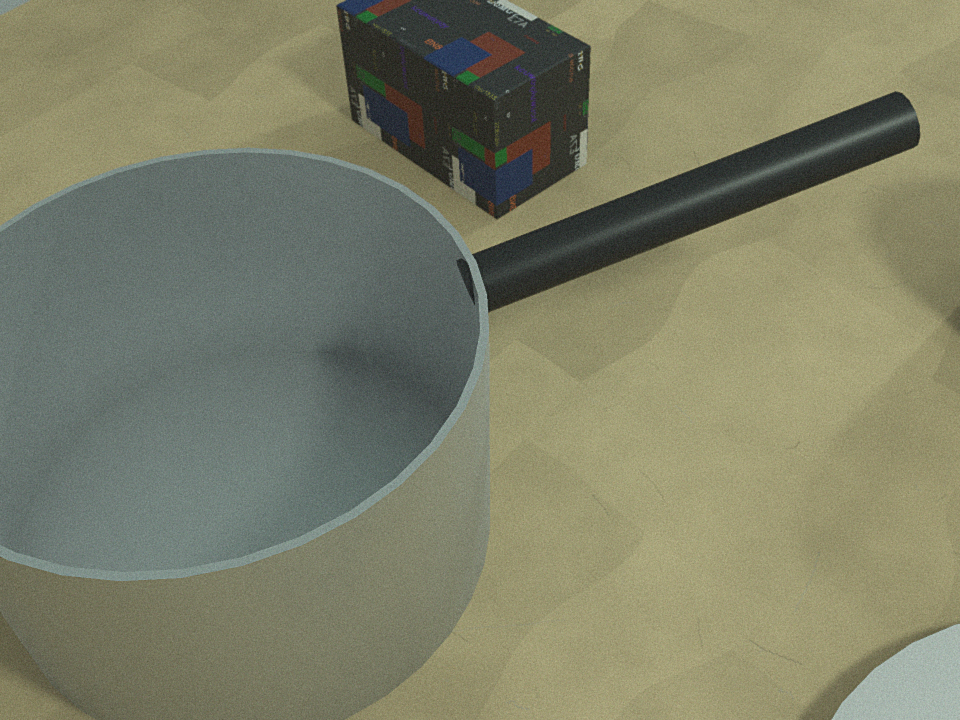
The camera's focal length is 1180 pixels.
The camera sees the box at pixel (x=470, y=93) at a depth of 56.7 centimeters.
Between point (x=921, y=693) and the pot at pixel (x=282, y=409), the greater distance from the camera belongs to the pot at pixel (x=282, y=409).
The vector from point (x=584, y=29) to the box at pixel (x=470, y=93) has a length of 19.3 centimeters.
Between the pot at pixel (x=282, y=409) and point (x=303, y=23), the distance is 32.5 centimeters.
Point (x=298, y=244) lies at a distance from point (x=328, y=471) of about 9.6 centimeters.
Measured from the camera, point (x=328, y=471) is 49.8 centimeters away.
